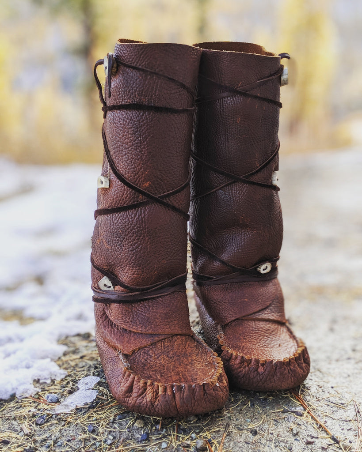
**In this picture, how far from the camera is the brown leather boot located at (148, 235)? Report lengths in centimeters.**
I'd say 60.3 cm.

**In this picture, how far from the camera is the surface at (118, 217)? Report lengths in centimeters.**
I'd say 61.1 cm.

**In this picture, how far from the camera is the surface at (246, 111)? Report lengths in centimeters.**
I'd say 64.9 cm.

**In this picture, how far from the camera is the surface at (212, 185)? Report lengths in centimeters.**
I'd say 67.4 cm.

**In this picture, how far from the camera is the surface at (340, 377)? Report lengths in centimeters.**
I'd say 69.1 cm.

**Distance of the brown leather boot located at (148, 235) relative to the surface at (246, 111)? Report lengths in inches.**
It's about 7.1 in.

